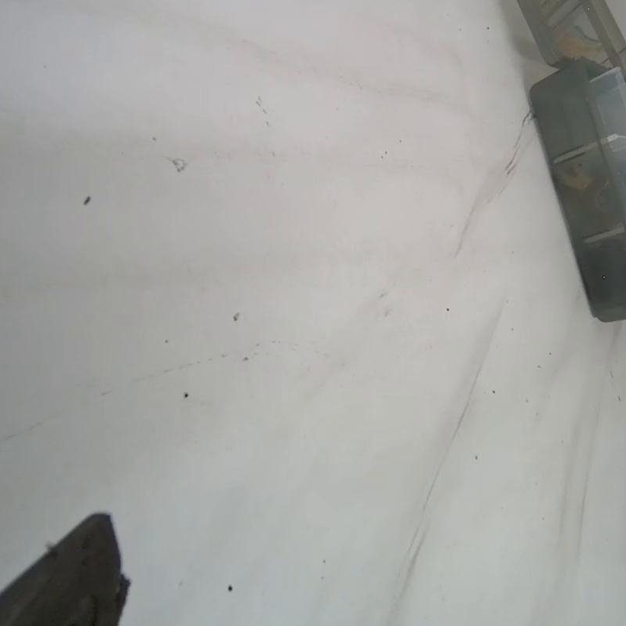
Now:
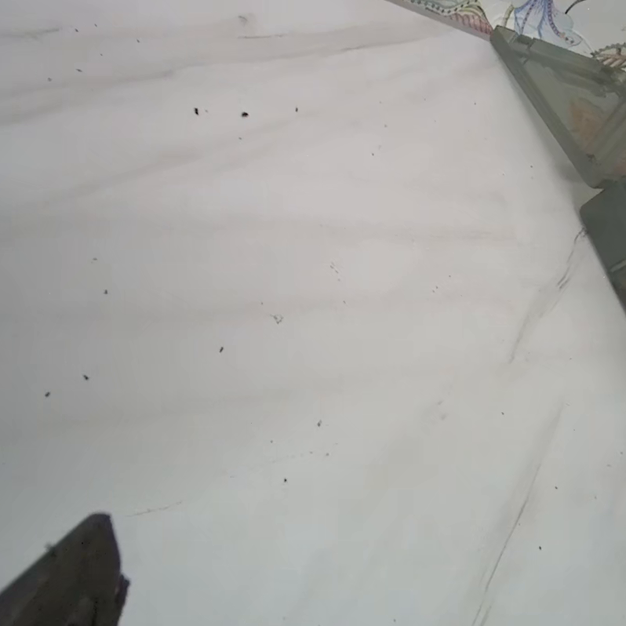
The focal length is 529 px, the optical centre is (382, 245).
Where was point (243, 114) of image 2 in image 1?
out of view
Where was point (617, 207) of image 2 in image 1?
[570, 91]
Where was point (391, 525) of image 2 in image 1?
[323, 446]
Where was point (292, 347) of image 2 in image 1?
[200, 207]
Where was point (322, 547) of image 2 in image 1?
[236, 481]
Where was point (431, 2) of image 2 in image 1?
out of view
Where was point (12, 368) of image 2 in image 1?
out of view
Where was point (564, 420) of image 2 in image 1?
[504, 319]
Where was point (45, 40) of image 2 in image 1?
out of view
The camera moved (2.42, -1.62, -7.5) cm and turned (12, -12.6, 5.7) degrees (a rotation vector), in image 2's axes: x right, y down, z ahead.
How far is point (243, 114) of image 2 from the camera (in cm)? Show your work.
In image 1: out of view, so can't triangulate
Depth by eye ~ 31.7 cm
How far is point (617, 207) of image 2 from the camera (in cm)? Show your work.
In image 1: (570, 91)
Lens distortion: small, but non-square pixels can throw off triangulation
Depth by eye ~ 46.9 cm
